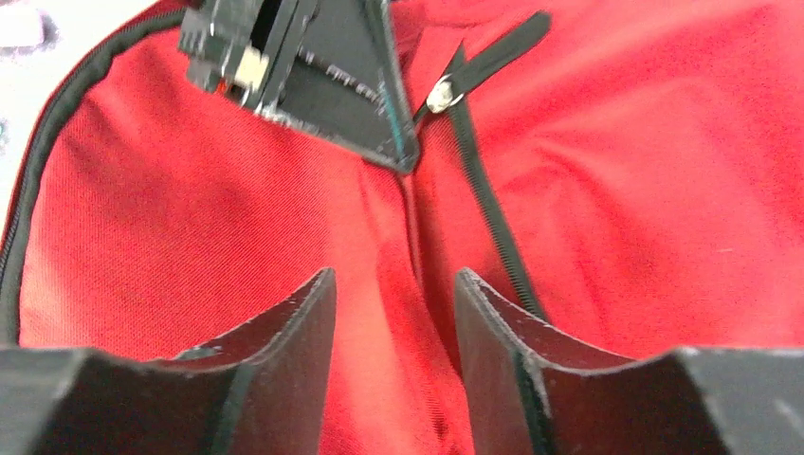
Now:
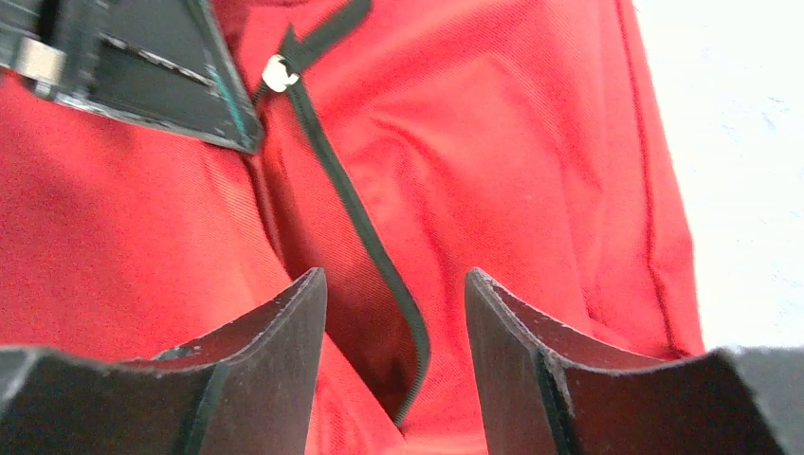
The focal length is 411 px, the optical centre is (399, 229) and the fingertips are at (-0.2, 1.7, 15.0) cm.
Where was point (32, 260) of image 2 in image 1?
[204, 255]
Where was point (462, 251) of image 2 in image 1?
[622, 297]
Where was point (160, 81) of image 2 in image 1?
[337, 96]
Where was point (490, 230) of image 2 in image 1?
[661, 278]
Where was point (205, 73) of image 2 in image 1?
[376, 91]
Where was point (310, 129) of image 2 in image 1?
[466, 151]
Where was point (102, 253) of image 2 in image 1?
[258, 256]
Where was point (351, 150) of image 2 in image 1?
[506, 178]
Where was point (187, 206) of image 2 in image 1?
[338, 220]
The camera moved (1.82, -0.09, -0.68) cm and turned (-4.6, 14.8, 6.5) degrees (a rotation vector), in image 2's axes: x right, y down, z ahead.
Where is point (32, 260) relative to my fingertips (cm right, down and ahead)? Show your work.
Match in image 1: (204, 255)
Lens distortion: small, but the point shifts too little to triangulate reliably
Depth: about 16.3 cm
Right of the camera: about -14.7 cm
Down from the camera: about 1.3 cm
From the fingertips = (right, down, depth) - fingertips = (-14.7, 1.3, 16.3) - (-0.2, 1.7, 15.0) = (-14.5, -0.4, 1.3) cm
Is that point where the fingertips would close? no
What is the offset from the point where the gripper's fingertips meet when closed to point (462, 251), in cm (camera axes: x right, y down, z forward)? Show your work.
Match in image 1: (622, 297)
Lens distortion: small
Without the rotation = (622, 297) rotated by (4.6, -14.8, -6.5) degrees = (502, 241)
Shift in x = 502 - 462 = 40 px
Pixels from centre = 502 - 399 = 103 px
Depth = (focal length * move right - pixels from centre * move ahead) / shift = (411 * 1.82 - 103 * (-0.68)) / 40 = (748.02 - (-70.04)) / 40 = 818.06 / 40 = 20.5 cm
Right of the camera = (x - centre x) * depth / focal length = (462 - 399) * 20.5 / 411 = 3.1 cm
Down from the camera = (y - centre y) * depth / focal length = (251 - 229) * 20.5 / 411 = 1.1 cm
From the fingertips = (right, down, depth) - fingertips = (3.1, 1.1, 20.5) - (-0.2, 1.7, 15.0) = (3.3, -0.6, 5.5) cm
Is that point where the fingertips would close? no
